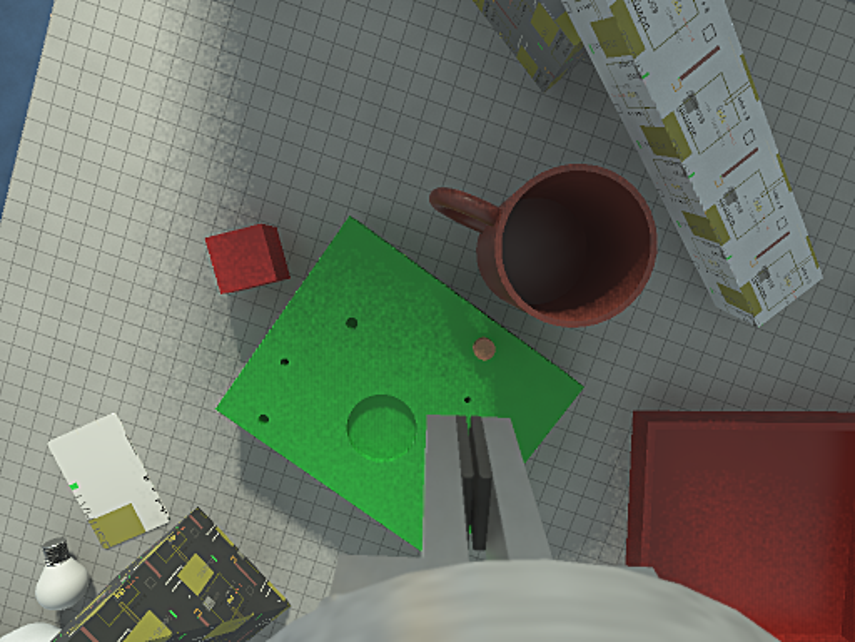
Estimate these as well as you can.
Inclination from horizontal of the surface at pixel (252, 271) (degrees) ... 0
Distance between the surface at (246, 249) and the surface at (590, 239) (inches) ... 8
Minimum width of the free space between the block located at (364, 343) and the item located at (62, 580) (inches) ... 6
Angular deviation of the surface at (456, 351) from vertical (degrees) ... 90
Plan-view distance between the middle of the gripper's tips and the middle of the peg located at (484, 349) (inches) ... 1
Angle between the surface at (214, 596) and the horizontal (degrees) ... 90
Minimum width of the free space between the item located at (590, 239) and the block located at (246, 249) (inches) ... 4
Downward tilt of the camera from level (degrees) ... 84
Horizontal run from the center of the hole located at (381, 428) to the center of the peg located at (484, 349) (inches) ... 3
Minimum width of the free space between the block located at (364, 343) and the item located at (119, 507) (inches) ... 3
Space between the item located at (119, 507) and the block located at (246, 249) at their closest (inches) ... 5
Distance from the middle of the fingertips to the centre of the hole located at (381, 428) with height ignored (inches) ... 3
